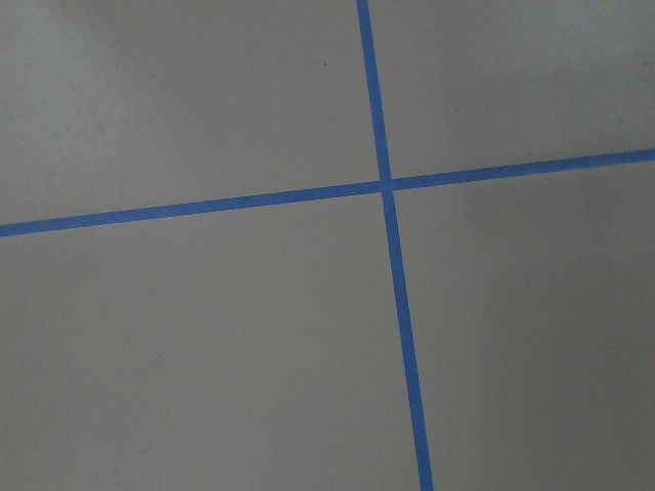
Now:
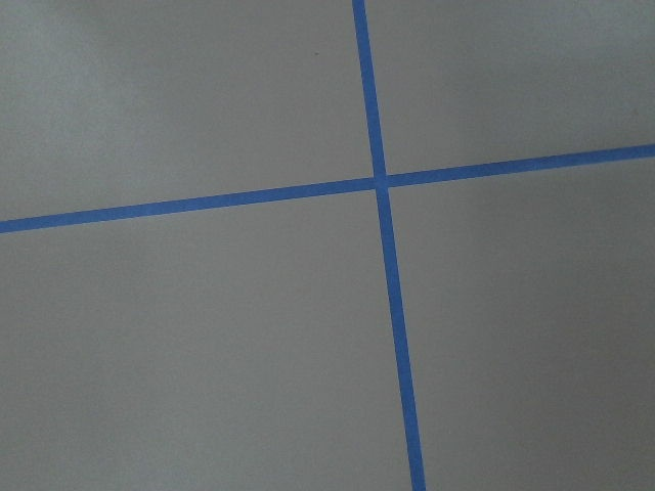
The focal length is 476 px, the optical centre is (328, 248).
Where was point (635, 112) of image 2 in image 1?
[621, 121]
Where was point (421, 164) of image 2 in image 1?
[424, 168]
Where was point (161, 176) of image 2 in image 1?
[175, 179]
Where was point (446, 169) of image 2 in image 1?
[448, 173]
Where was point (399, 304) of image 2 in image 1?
[405, 301]
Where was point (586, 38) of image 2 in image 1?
[575, 53]
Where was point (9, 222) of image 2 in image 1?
[25, 224]
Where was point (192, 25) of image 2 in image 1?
[205, 36]
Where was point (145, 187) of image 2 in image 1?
[160, 190]
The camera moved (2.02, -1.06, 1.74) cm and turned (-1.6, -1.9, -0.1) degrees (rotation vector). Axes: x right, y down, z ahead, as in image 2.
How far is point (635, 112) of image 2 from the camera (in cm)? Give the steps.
Match in image 1: (621, 121)
Lens distortion: small
Corrected for the turn = (621, 121) rotated by (1.6, 1.9, 0.1) degrees = (646, 104)
Parallax in x = 646 - 635 = 11 px
Pixels from centre = 646 - 328 = 318 px
Depth = (focal length · move right - pixels from centre · move ahead) / parallax = (476 · 2.02 - 318 · 1.74) / 11 = (961.52 - 553.32) / 11 = 408.2 / 11 = 37.1 cm
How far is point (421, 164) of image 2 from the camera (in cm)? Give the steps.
Match in image 1: (424, 168)
Lens distortion: small
Corrected for the turn = (424, 168) rotated by (1.6, 1.9, 0.1) degrees = (441, 154)
Parallax in x = 441 - 421 = 20 px
Pixels from centre = 441 - 328 = 113 px
Depth = (focal length · move right - pixels from centre · move ahead) / parallax = (476 · 2.02 - 113 · 1.74) / 20 = (961.52 - 196.62) / 20 = 764.9 / 20 = 38.2 cm
